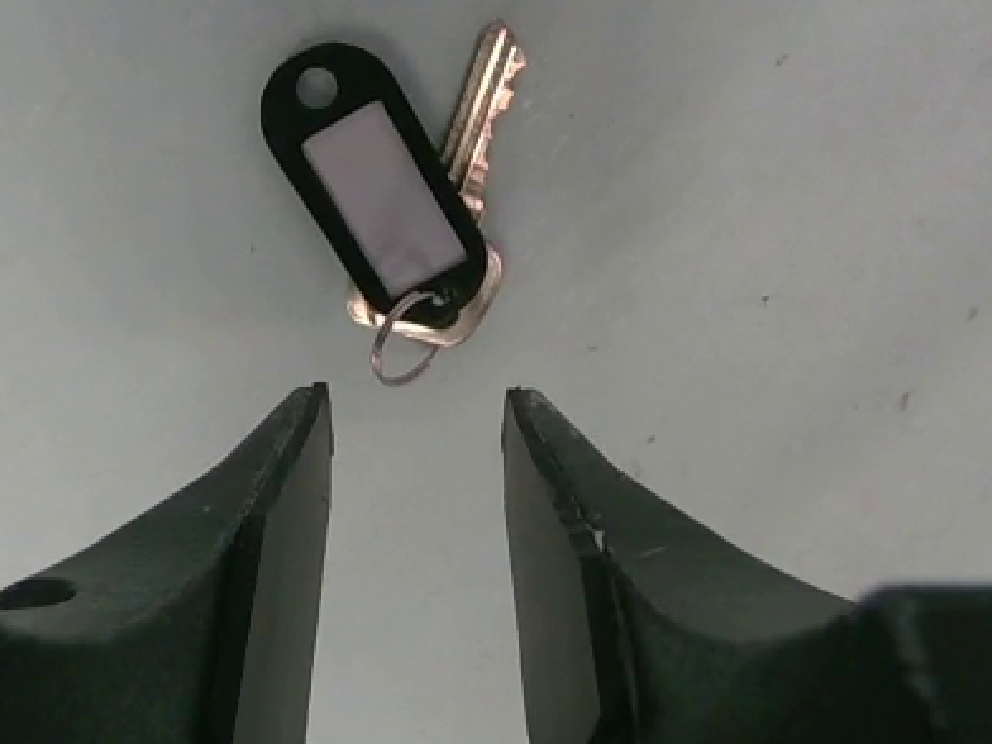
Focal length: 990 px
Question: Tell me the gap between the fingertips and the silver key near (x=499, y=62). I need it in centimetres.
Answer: 5.4

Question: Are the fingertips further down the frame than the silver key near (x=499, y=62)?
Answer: yes

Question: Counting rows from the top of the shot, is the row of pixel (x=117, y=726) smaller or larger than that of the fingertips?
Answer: larger

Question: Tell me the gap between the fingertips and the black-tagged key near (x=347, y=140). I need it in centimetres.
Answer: 4.2

